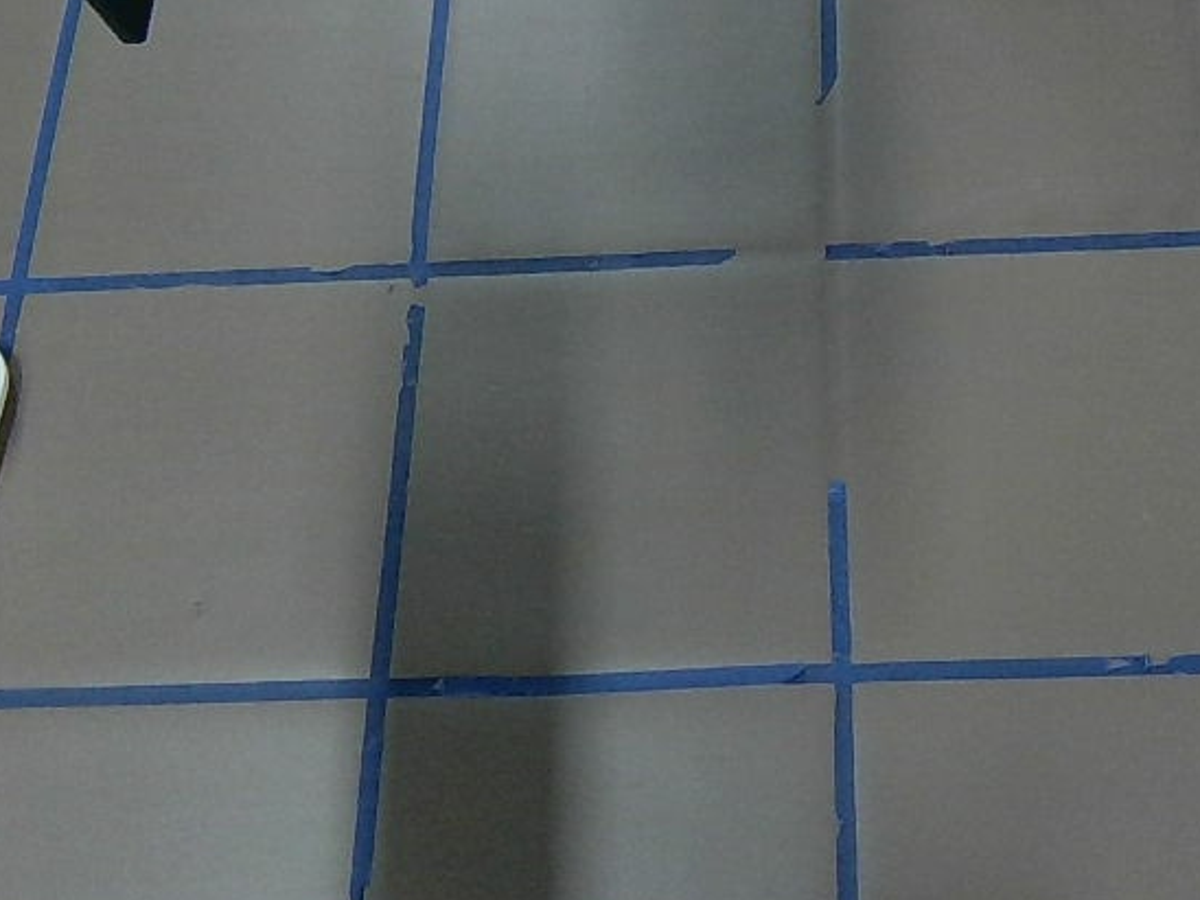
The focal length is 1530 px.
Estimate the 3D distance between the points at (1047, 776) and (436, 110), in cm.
52.5
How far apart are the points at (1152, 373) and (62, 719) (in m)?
0.608
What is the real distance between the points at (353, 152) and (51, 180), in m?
0.187
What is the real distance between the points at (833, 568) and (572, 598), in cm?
13.8
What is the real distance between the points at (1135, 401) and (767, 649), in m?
0.240
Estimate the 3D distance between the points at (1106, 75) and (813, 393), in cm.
26.7
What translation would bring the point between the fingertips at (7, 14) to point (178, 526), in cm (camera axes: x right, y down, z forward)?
-6.6, 22.7, 30.8
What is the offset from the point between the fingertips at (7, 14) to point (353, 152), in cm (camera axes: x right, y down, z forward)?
0.1, 1.5, 40.5
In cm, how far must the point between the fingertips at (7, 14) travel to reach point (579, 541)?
40.7
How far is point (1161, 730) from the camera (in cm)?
76.7
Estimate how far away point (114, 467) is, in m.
0.856
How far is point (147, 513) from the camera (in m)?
0.838
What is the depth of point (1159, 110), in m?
0.910
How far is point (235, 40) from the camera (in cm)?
96.9
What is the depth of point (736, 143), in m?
0.915
